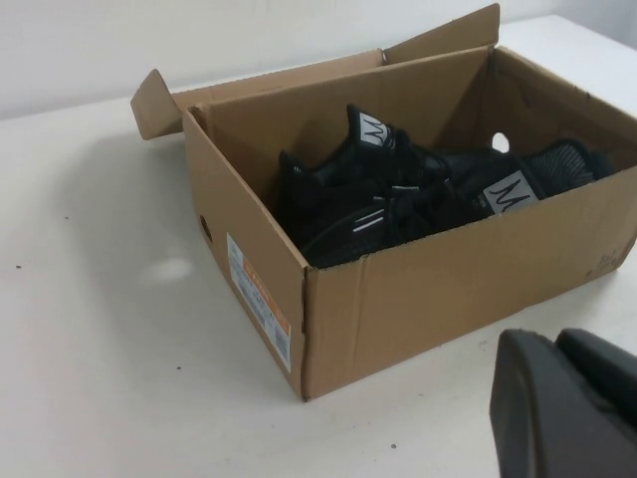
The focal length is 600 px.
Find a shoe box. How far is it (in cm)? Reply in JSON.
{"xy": [336, 324], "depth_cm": 37.2}
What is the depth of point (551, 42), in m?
0.920
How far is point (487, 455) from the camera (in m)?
0.389
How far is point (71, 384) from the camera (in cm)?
42.4
